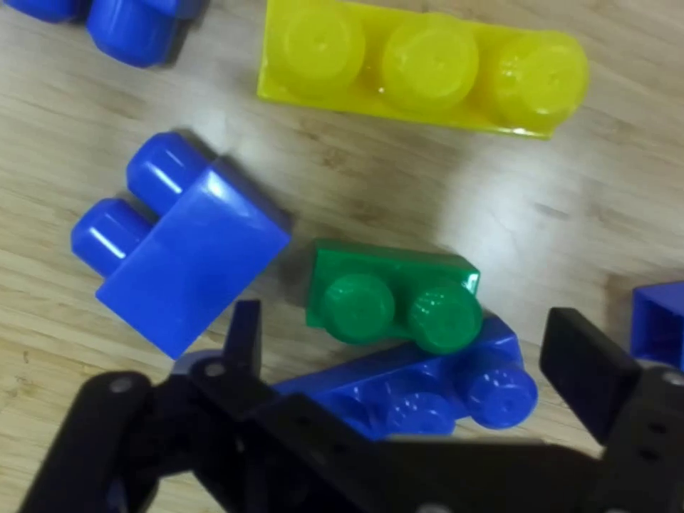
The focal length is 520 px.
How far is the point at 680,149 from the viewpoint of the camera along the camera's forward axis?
0.697ft

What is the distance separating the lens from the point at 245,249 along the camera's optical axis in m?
0.17

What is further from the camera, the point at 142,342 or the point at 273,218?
the point at 142,342

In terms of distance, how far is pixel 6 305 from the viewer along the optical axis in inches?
8.06

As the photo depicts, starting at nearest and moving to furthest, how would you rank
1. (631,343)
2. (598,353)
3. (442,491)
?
(442,491) < (598,353) < (631,343)

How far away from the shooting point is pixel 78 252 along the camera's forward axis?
177 millimetres

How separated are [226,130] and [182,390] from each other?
0.11m

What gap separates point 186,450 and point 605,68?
0.20 meters

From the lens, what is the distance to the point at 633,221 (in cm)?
21.9

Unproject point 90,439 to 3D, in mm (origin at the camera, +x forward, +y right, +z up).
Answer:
(88, -43, -32)

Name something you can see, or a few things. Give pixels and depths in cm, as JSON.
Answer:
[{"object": "blue two-stud brick", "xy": [198, 263], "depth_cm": 17.5}, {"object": "blue studded brick", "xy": [426, 392], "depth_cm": 19.4}, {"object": "small green brick", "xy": [391, 285], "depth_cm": 19.2}]

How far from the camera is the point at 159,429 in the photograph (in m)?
0.11

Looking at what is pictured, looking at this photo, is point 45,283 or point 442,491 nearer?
point 442,491

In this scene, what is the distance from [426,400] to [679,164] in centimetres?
13.6

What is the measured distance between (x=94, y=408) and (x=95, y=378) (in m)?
0.01

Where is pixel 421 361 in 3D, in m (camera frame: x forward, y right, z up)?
(0.204, 0.030, -0.041)

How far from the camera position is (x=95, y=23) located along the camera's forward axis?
0.514ft

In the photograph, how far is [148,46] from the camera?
162 mm
